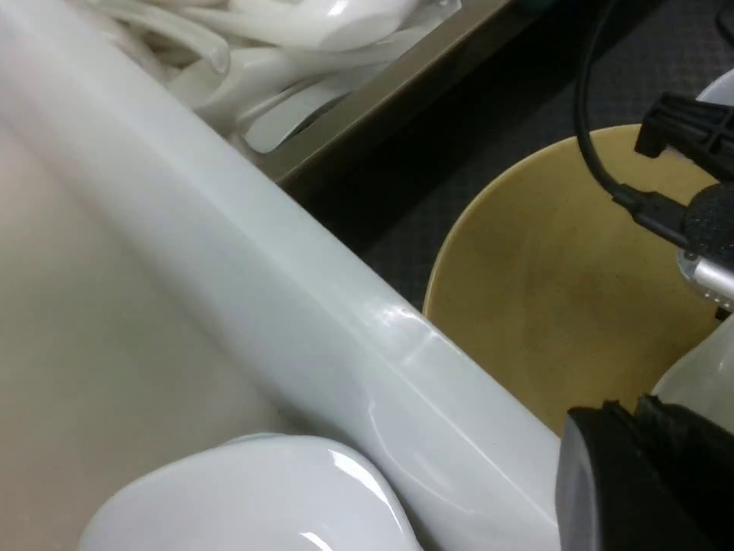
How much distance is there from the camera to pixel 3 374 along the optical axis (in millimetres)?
354

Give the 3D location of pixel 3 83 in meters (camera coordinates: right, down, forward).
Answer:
(-0.186, -0.098, 0.354)

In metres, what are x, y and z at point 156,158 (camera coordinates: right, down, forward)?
(-0.077, -0.043, 0.253)

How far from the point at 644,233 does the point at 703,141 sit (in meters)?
0.071

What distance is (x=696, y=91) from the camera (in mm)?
441

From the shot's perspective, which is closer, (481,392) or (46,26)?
(481,392)

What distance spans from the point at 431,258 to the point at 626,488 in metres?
0.300

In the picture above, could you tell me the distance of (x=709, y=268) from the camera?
0.202 metres

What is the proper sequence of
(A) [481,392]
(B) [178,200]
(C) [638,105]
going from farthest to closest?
(C) [638,105]
(B) [178,200]
(A) [481,392]

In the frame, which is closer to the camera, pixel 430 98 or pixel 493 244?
pixel 493 244

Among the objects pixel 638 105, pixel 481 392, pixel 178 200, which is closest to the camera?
pixel 481 392

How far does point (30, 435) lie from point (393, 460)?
7.66 inches

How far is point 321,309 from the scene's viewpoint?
22.4 centimetres

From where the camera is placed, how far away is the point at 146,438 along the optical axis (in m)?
0.335

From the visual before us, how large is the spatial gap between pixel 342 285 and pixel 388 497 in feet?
0.292

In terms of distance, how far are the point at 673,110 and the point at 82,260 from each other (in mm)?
306

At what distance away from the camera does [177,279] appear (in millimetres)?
340

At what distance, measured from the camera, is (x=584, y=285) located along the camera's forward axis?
0.341 m

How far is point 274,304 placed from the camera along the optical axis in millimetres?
254

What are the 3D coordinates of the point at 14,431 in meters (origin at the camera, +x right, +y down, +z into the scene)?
(-0.174, 0.077, 0.339)

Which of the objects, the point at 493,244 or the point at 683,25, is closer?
the point at 493,244

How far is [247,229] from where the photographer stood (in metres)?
0.234

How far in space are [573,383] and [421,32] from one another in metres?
0.193
